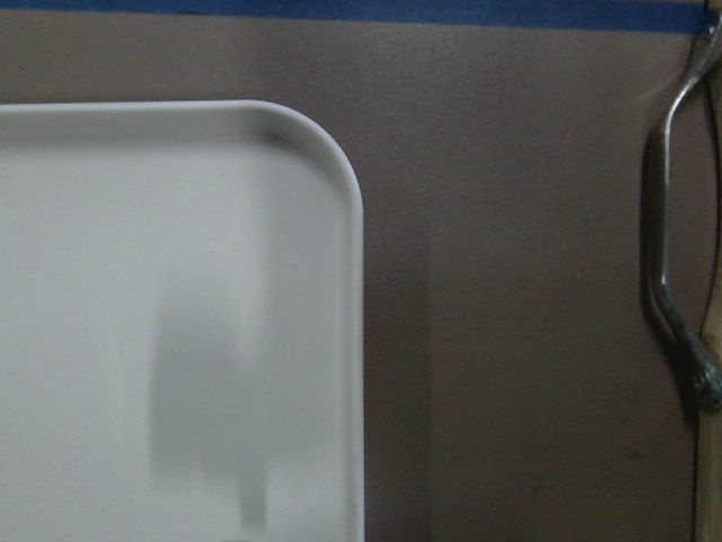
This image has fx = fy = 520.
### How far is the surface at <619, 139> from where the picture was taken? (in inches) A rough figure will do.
6 inches.

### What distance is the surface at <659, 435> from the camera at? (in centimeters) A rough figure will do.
16 centimeters.

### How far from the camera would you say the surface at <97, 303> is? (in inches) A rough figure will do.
7 inches.

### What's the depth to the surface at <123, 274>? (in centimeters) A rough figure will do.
17 centimeters.

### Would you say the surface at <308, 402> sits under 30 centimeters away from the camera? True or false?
True.

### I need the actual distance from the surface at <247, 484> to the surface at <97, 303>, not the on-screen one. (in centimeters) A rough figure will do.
7 centimeters.

